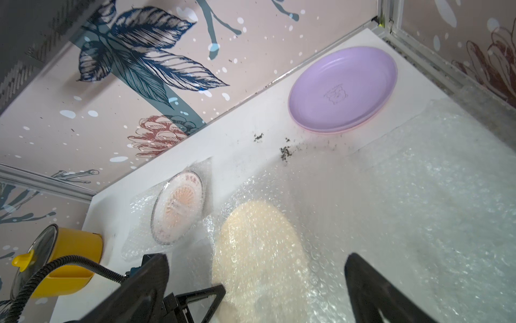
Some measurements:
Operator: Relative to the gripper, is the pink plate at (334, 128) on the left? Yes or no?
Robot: No.
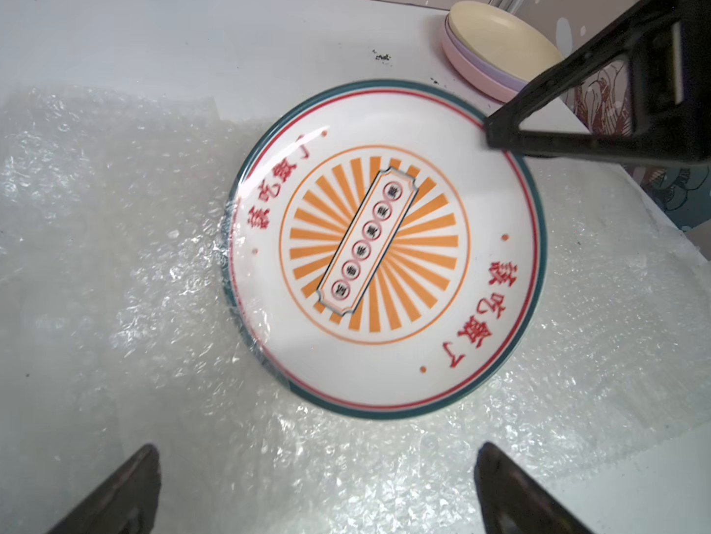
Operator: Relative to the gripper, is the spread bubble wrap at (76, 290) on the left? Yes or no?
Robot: Yes.
